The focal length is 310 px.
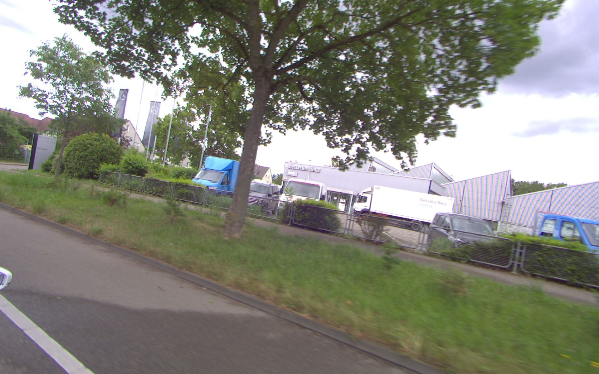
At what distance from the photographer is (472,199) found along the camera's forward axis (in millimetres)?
39950

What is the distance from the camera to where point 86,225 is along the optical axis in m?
6.93

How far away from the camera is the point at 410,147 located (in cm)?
749

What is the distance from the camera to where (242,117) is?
956 cm

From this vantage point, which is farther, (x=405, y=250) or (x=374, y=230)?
(x=374, y=230)

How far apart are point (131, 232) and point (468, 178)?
140ft

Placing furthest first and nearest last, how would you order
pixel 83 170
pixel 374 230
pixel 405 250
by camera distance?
pixel 83 170 → pixel 374 230 → pixel 405 250

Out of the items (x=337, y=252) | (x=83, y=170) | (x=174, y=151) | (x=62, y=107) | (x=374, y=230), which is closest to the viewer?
(x=337, y=252)

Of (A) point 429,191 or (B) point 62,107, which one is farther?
(A) point 429,191

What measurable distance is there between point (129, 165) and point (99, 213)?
12.1 meters

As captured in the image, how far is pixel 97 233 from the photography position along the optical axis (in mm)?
6401

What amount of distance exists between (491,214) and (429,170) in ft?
30.8

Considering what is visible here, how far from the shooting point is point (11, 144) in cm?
3597

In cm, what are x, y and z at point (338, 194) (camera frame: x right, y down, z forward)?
(481, -16, 3905)

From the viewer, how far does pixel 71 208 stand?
844cm

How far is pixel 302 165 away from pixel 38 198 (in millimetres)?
35525

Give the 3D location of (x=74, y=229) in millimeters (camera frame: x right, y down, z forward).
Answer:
(-5054, 736, 6878)

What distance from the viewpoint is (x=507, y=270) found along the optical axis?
908 cm

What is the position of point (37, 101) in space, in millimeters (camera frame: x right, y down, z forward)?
(-10138, -3463, 11835)

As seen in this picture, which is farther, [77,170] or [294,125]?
[77,170]

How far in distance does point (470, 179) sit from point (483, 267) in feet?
118

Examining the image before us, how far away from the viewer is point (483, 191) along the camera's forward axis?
129 ft

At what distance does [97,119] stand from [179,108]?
1392 centimetres
